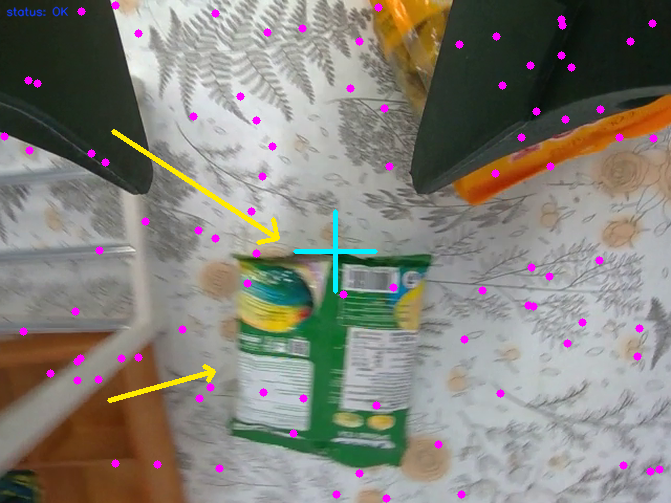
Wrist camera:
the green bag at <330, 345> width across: 12.3 centimetres
